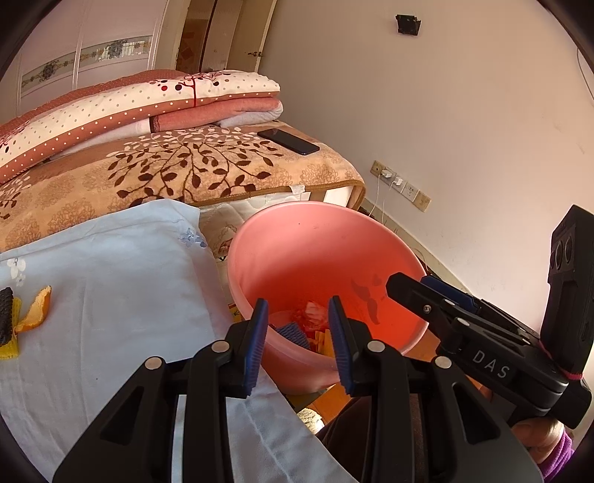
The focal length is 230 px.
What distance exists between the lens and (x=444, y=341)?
84mm

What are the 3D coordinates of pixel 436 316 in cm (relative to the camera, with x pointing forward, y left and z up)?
(10.4, -7.5, -3.9)

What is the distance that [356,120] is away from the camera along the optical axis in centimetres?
129.5

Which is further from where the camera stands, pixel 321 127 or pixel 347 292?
pixel 321 127

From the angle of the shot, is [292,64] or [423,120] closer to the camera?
[423,120]

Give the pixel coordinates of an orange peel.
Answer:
(35,310)

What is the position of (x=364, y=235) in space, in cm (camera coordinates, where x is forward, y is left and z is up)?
(31.6, -9.5, 1.3)

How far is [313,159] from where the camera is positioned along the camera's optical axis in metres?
0.485

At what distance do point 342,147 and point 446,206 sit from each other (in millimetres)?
802

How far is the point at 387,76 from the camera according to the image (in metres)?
1.009

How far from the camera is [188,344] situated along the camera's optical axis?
0.528 feet

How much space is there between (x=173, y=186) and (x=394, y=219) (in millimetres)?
1239

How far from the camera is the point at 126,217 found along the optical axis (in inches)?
9.23

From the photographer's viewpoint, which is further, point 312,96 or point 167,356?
point 312,96

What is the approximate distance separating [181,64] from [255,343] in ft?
11.681

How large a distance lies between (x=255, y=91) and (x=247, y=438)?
0.661 metres

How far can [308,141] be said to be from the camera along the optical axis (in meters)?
0.565

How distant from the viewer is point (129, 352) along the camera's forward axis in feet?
0.455

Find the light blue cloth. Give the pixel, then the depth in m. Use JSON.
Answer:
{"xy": [111, 282], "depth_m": 0.178}
